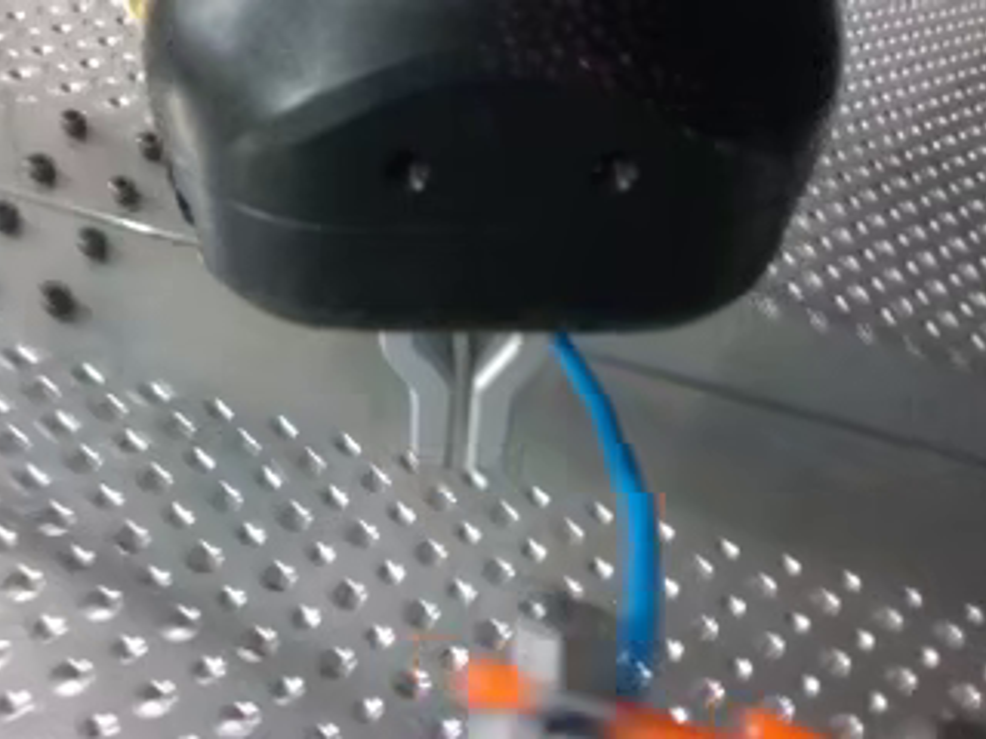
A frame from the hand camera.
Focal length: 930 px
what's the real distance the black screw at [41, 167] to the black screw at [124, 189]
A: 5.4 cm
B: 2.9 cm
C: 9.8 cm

B: 2.9 cm

